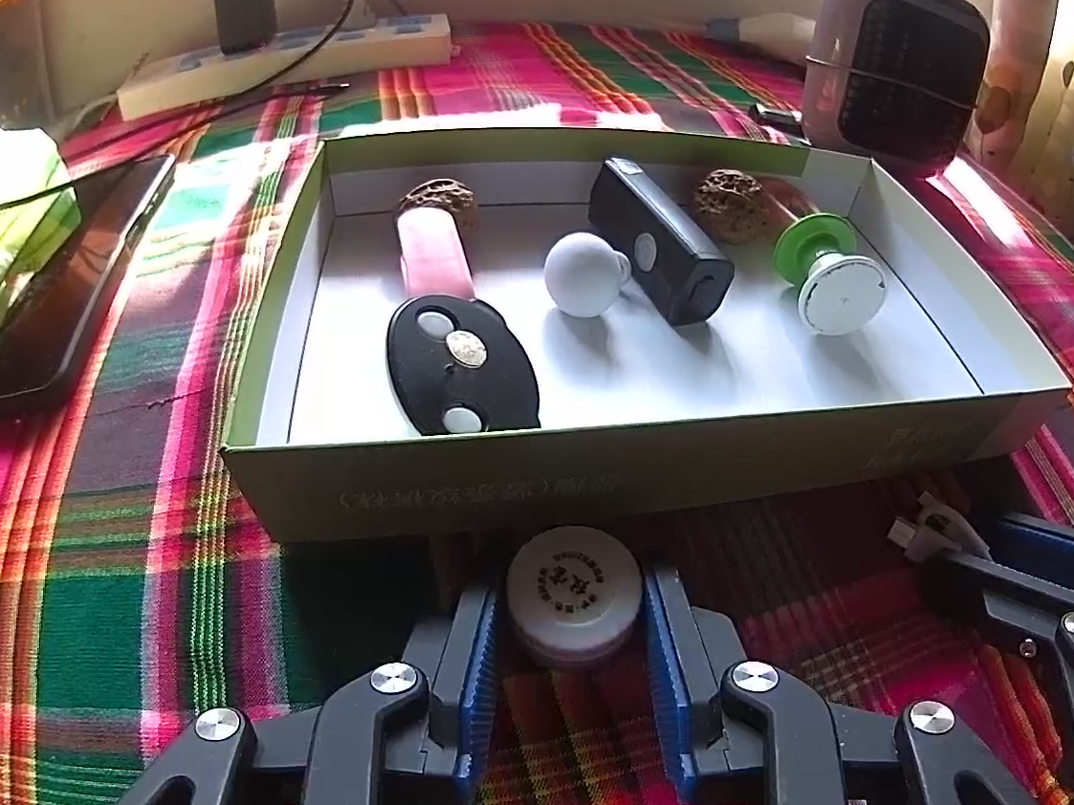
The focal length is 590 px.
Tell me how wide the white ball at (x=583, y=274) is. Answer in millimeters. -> 25mm.
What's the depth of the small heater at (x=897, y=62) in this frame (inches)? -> 10.0in.
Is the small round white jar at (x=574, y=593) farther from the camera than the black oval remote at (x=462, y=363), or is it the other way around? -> The black oval remote.
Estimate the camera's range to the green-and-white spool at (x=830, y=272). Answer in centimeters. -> 17.2cm.
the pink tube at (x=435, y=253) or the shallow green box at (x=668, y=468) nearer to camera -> The shallow green box.
